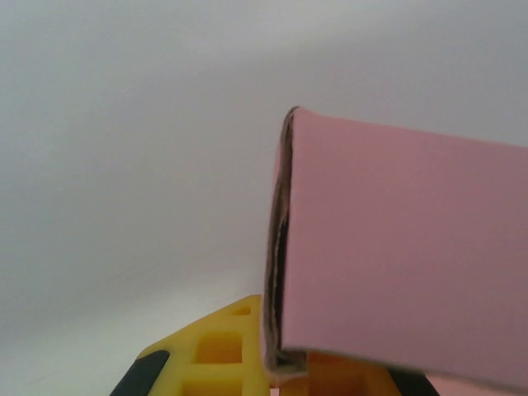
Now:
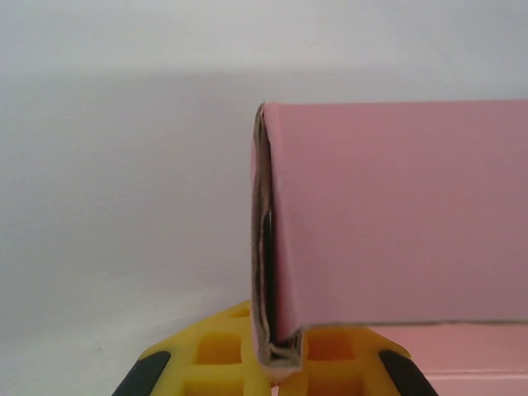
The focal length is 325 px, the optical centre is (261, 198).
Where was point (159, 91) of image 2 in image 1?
[37, 144]
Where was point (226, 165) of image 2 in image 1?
[136, 217]
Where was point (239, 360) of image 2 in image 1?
on the gripper
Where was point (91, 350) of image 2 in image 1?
out of view
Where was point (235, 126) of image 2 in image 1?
[139, 159]
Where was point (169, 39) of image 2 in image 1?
[33, 64]
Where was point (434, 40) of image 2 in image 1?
out of view
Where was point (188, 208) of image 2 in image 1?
[100, 286]
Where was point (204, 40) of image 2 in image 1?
[77, 48]
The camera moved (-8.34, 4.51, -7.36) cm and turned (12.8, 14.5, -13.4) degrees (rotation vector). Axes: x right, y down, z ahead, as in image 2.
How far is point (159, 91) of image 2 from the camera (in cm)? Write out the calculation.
Same point in image 1: (37, 144)
Lens distortion: small
Without the rotation = (37, 144) rotated by (-12.8, -14.5, 13.4) degrees = (-85, 141)
Parallax in x = -85 - 159 = -244 px
Pixels from centre = -85 - 261 = -346 px
Depth = (focal length * move right - pixels from centre * move ahead) / parallax = (325 * (-8.34) - (-346) * (-7.36)) / (-244) = (-2710.5 - 2546.56) / (-244) = -5257.06 / (-244) = 21.5 cm
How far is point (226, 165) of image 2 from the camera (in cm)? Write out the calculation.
Same point in image 1: (136, 217)
Lens distortion: small
Without the rotation = (136, 217) rotated by (-12.8, -14.5, 13.4) degrees = (13, 254)
Parallax in x = 13 - 226 = -213 px
Pixels from centre = 13 - 261 = -248 px
Depth = (focal length * move right - pixels from centre * move ahead) / parallax = (325 * (-8.34) - (-248) * (-7.36)) / (-213) = (-2710.5 - 1825.28) / (-213) = -4535.78 / (-213) = 21.3 cm
